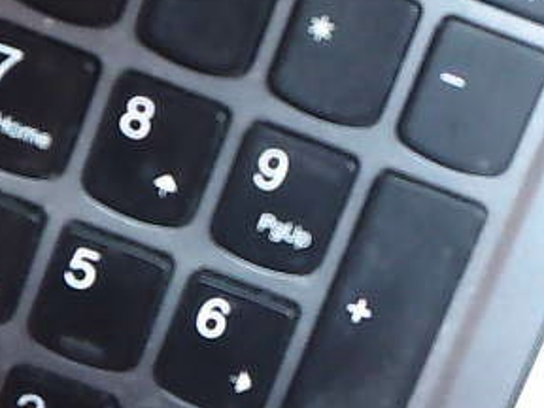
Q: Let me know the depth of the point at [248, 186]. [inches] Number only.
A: 3.9
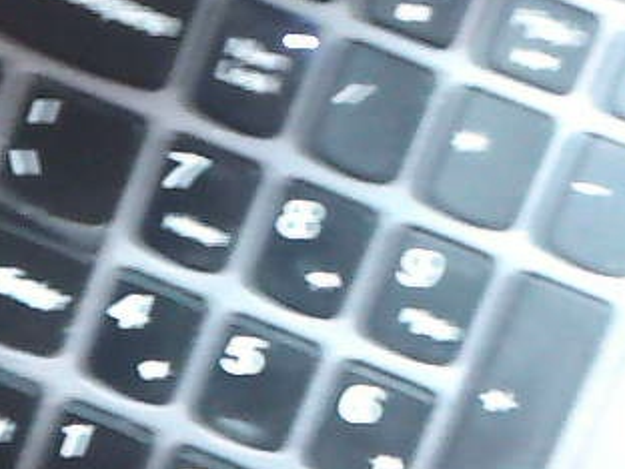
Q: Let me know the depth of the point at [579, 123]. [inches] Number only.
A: 4.5
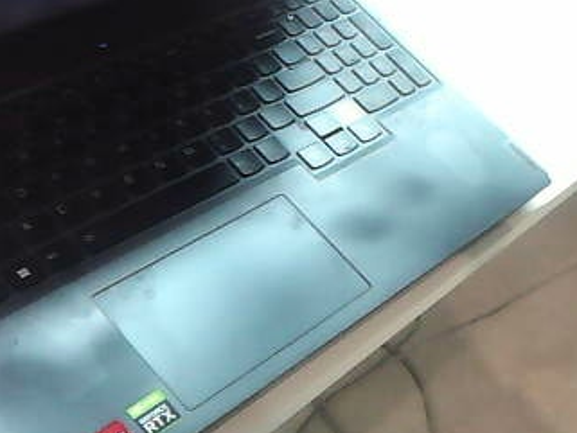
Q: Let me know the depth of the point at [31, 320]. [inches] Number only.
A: 15.6
